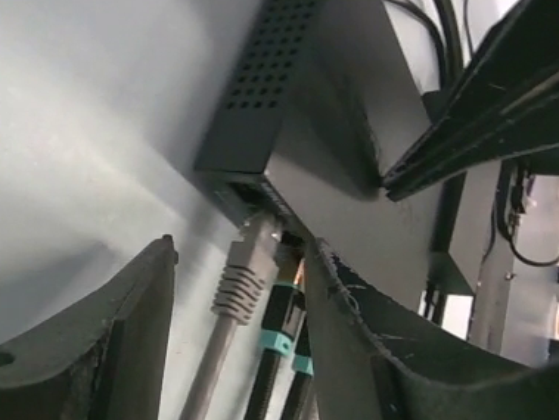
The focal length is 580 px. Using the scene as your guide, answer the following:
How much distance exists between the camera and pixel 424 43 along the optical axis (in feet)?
1.131

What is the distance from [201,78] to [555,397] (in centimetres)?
15.0

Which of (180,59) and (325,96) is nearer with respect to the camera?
(180,59)

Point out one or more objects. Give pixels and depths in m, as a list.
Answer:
- switch (319, 75): 0.182 m
- grey plug (245, 264): 0.167 m

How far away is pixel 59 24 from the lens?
0.128 m

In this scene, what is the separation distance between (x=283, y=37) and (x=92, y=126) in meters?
0.072

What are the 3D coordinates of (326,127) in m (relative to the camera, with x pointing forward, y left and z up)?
(0.188, -0.015, 0.027)

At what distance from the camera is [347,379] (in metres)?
0.089

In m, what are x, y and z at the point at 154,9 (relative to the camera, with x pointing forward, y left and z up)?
(0.153, 0.034, 0.055)

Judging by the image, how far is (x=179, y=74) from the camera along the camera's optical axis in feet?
0.538

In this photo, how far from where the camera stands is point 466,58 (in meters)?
0.420

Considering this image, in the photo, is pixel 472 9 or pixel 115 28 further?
pixel 472 9

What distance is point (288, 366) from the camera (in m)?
0.221

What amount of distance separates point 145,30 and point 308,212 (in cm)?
7.3

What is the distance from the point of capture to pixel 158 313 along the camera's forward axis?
12.3 cm

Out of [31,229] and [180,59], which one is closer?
[31,229]

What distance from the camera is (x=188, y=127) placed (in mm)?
169

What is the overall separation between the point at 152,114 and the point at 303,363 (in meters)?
0.109
